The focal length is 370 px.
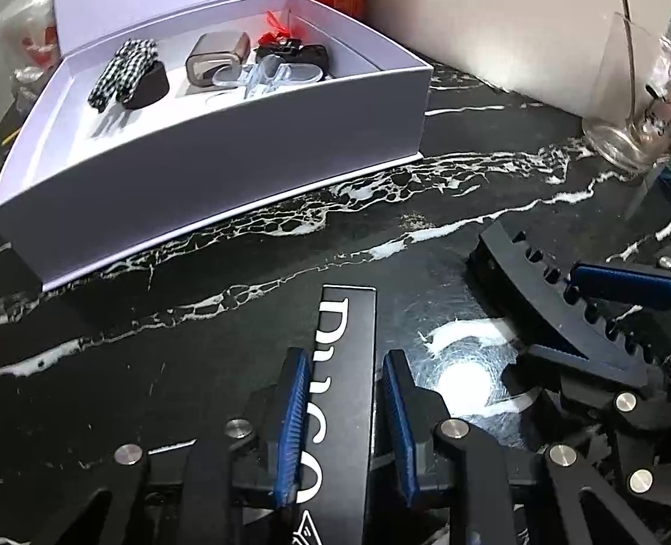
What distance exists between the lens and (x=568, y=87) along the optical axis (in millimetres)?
232

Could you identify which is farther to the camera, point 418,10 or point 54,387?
point 418,10

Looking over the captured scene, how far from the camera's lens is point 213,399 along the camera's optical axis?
124 millimetres

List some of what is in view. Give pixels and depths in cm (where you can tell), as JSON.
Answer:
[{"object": "black marbled desk", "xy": [225, 244], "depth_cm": 16.5}, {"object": "drinking glass", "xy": [634, 102]}, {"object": "grey case", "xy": [217, 55], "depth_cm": 22.5}]

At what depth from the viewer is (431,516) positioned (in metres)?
0.099

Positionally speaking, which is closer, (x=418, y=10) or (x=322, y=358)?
(x=322, y=358)

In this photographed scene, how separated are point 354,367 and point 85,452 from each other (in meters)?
0.114

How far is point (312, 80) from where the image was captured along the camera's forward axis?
0.224m

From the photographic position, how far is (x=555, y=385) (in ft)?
0.370

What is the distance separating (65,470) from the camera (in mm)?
100

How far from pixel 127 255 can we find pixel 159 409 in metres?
0.081

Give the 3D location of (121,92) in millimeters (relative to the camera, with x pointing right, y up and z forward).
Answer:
(-151, 125, 199)

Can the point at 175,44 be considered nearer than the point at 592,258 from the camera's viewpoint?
No

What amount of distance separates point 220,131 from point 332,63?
15.6 centimetres

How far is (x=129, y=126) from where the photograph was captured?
0.226 metres

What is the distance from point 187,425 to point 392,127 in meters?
0.166

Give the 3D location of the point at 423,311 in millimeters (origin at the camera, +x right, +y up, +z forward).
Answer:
(36, -16, 145)

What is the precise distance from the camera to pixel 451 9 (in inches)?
9.72
